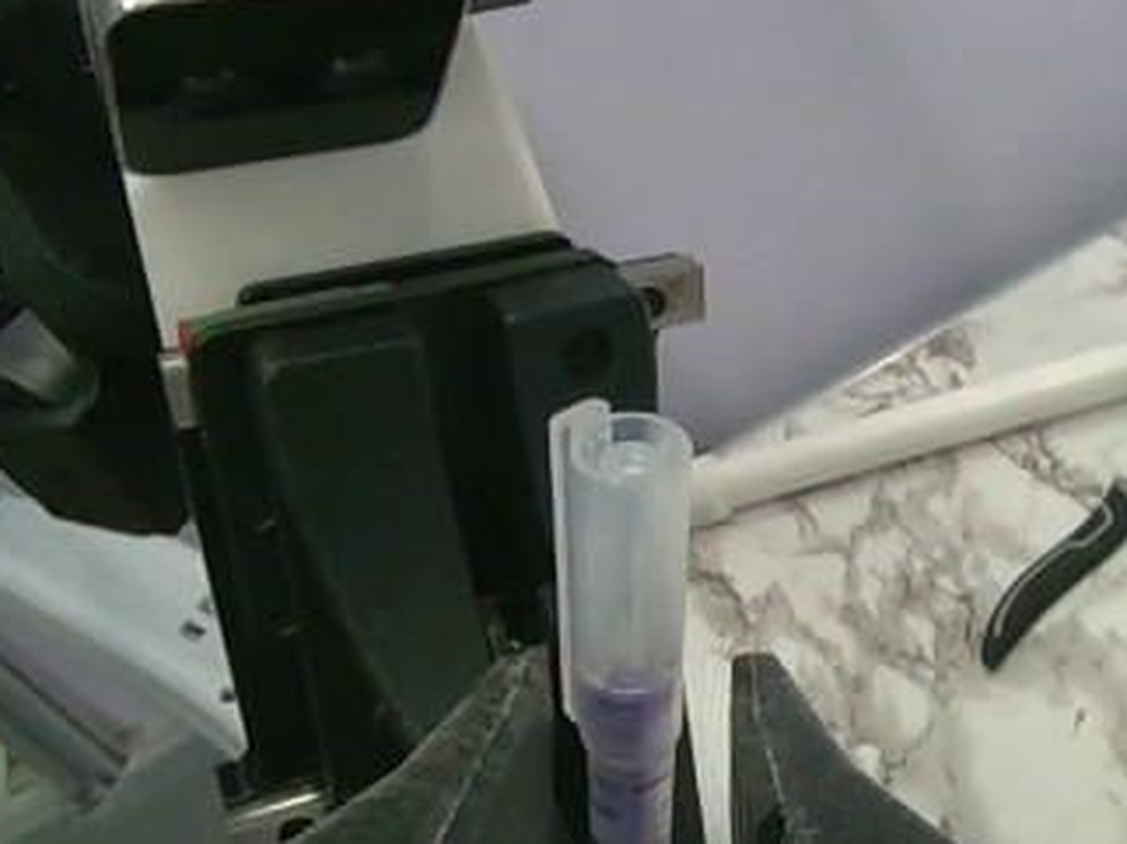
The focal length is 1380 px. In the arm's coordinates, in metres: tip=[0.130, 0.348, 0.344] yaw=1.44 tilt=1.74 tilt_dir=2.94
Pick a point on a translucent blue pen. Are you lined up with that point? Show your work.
Translucent blue pen: pixel (617, 464)
Going straight down, the gripper lands at: (639, 687)
Gap right in the image ≈ 0.013 m
Gap up in the image ≈ -0.003 m
Image right, in the arm's axes = (cos(yaw), sin(yaw)) = (cos(1.44), sin(1.44)) = (0.130, 0.991)
Image up, in the arm's axes = (-sin(yaw), cos(yaw)) = (-0.991, 0.130)
Move = gap right × image right + gap up × image up = 0.013 × (0.130, 0.991) + (-0.003) × (-0.991, 0.130) = (0.005, 0.012) m
New position = tip + move = (0.130, 0.348) + (0.005, 0.012) = (0.135, 0.360) m
Distance to move = √(0.005² + 0.012²) = 0.013 m
Lined up (within 0.02 m)? 0.013 < 0.02, so yes
